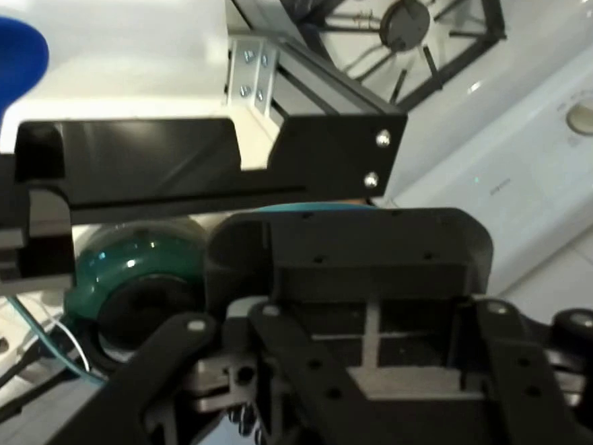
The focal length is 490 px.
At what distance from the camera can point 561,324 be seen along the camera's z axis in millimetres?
123

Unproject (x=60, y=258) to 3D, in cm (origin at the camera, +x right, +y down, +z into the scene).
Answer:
(-13.1, 2.0, 26.6)

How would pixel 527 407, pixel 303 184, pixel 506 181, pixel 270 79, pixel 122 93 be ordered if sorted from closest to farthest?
pixel 527 407 → pixel 303 184 → pixel 122 93 → pixel 270 79 → pixel 506 181

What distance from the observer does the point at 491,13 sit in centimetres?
74.0

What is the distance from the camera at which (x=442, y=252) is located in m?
0.139

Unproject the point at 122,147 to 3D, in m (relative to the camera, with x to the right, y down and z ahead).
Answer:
(-0.114, -0.050, 0.318)

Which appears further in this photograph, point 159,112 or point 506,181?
point 506,181

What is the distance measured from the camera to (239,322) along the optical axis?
0.416 feet

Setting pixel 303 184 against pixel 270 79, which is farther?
pixel 270 79

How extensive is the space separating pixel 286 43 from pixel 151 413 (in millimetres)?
522

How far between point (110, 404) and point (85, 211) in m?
0.261

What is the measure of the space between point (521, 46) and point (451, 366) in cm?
79.7

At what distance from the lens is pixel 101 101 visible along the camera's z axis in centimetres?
49.3

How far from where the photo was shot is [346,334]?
0.457ft

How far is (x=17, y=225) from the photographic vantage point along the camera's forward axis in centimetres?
23.3

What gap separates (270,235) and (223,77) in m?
0.439

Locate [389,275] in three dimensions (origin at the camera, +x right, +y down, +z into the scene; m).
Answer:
(0.025, 0.014, 0.134)

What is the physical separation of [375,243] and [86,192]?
0.246 m

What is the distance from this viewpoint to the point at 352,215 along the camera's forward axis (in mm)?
159

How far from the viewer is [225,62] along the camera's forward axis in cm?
54.1

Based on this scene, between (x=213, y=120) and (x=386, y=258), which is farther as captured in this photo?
(x=213, y=120)

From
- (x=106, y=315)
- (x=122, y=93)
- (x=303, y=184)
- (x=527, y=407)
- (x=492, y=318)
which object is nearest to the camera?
(x=527, y=407)

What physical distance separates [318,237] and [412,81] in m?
0.647
